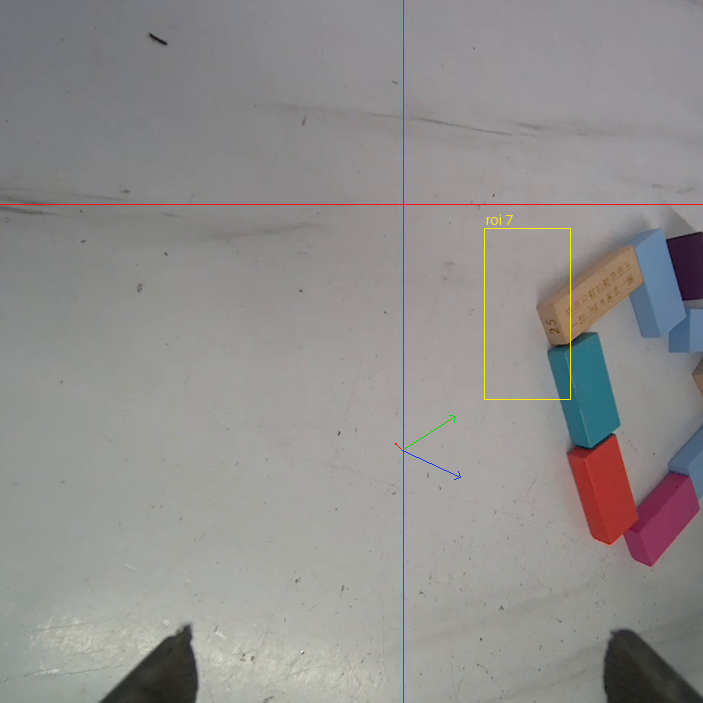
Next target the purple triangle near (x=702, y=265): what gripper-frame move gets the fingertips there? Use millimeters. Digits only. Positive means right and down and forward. [209, -11, 244]
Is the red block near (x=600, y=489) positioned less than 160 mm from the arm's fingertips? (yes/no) no
